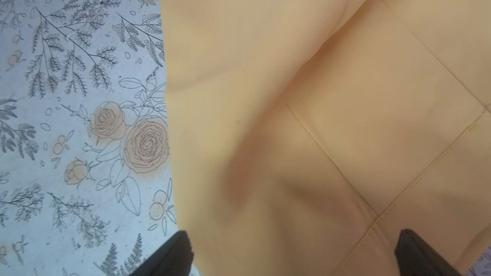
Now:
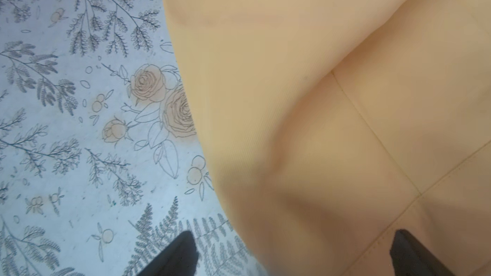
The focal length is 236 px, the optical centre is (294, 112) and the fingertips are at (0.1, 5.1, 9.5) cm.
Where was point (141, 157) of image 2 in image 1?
[104, 197]
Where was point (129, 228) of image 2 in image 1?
[94, 270]
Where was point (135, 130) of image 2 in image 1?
[97, 170]
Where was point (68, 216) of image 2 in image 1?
[33, 264]
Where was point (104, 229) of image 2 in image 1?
[70, 274]
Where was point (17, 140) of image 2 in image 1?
out of view
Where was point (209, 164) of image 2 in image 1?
[173, 191]
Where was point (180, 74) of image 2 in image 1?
[139, 109]
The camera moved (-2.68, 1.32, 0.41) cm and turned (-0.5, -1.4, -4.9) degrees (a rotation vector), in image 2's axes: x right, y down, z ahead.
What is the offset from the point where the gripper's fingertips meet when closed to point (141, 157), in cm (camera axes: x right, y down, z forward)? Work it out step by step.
In image 1: (104, 197)
Lens distortion: small
Without the rotation = (104, 197) rotated by (0.5, 1.4, 4.9) degrees = (108, 177)
Parallax in x = 108 − 141 = -33 px
Pixels from centre = 108 − 294 = -186 px
Depth = (focal length × move right − pixels from centre × move ahead) / parallax = (236 × (-2.68) − (-186) × 0.41) / (-33) = (-632.48 − (-76.26)) / (-33) = -556.22 / (-33) = 16.9 cm
Right of the camera ≈ -11.0 cm
Down from the camera ≈ 3.0 cm
From the fingertips = (right, down, depth) − fingertips = (-11.0, 3.0, 16.9) − (0.1, 5.1, 9.5) = (-11.1, -2.1, 7.4) cm
Is that point where the fingertips would close? no
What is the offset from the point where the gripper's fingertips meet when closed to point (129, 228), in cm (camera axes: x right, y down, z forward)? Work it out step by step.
In image 1: (94, 270)
Lens distortion: small
Without the rotation = (94, 270) rotated by (0.5, 1.4, 4.9) degrees = (93, 247)
Parallax in x = 93 − 129 = -36 px
Pixels from centre = 93 − 294 = -201 px
Depth = (focal length × move right − pixels from centre × move ahead) / parallax = (236 × (-2.68) − (-201) × 0.41) / (-36) = (-632.48 − (-82.41)) / (-36) = -550.07 / (-36) = 15.3 cm
Right of the camera ≈ -10.7 cm
Down from the camera ≈ 7.1 cm
From the fingertips = (right, down, depth) − fingertips = (-10.7, 7.1, 15.3) − (0.1, 5.1, 9.5) = (-10.8, 2.0, 5.8) cm
Is that point where the fingertips would close? no
